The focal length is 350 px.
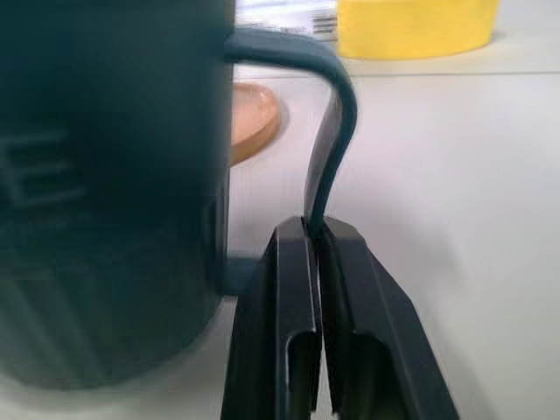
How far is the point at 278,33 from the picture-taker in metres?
0.070

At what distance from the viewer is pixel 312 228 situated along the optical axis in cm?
8.4

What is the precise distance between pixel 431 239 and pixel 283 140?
0.362 ft

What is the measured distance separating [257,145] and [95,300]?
15.1 centimetres

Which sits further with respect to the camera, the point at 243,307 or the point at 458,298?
the point at 458,298

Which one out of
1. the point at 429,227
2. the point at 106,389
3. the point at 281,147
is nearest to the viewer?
the point at 106,389

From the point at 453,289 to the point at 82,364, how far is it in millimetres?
114

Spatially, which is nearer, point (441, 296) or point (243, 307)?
point (243, 307)

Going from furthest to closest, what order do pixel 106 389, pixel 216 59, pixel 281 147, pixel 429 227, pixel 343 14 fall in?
pixel 343 14, pixel 281 147, pixel 429 227, pixel 106 389, pixel 216 59

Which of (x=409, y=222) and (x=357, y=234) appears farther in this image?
(x=409, y=222)

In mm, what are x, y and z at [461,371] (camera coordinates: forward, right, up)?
(96, 52, -46)

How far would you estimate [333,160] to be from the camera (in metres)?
0.075

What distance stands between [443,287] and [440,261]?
0.012m

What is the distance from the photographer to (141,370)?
0.091 metres

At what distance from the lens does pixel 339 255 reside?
0.071m

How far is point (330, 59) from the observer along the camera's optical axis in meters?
0.066

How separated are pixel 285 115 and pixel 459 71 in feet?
0.535

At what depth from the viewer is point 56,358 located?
7.9 centimetres

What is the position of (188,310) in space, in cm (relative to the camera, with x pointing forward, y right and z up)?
(8.8, -2.2, -2.6)

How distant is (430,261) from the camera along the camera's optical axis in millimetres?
129

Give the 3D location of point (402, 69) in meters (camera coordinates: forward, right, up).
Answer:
(0.304, 0.113, 0.124)

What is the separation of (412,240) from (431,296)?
27mm

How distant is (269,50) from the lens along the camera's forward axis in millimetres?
64
